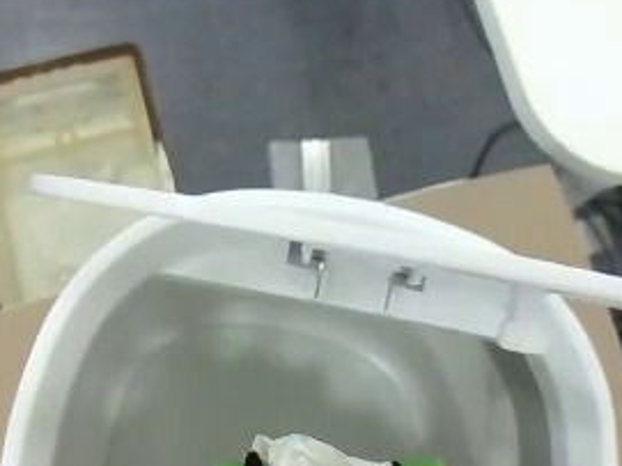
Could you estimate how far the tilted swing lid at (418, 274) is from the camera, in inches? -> 7.1
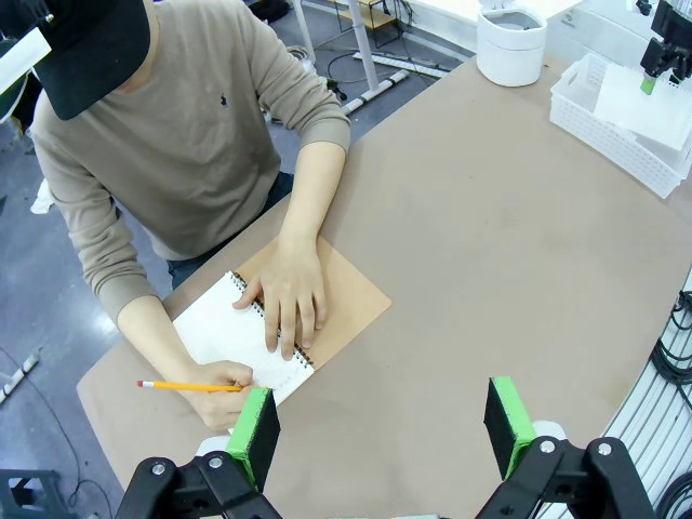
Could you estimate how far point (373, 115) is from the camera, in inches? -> 79.6
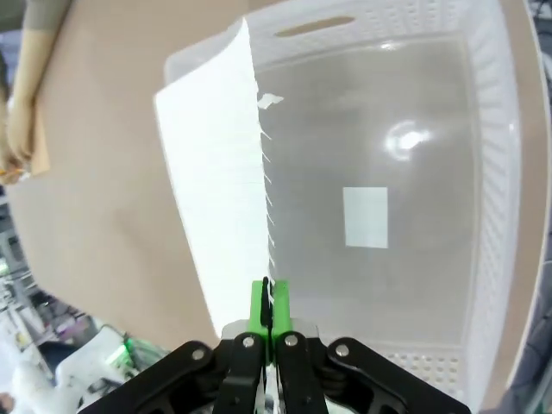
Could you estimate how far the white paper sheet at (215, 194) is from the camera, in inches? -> 7.7
